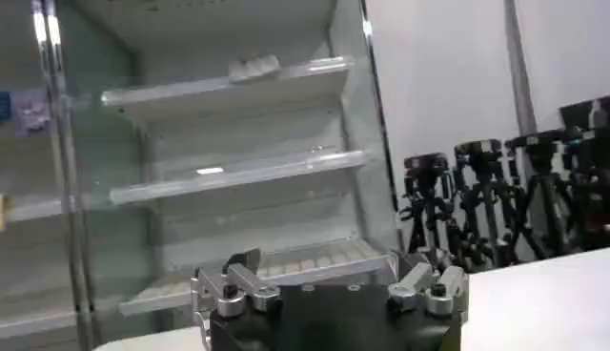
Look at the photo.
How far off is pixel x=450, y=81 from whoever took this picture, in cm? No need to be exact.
172 cm
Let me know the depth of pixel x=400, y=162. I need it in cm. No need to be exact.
167 cm
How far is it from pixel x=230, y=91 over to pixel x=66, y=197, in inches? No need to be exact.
24 in
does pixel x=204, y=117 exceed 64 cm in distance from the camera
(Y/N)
Y
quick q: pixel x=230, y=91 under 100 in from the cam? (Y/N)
Y
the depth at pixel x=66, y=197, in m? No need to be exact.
0.90 m
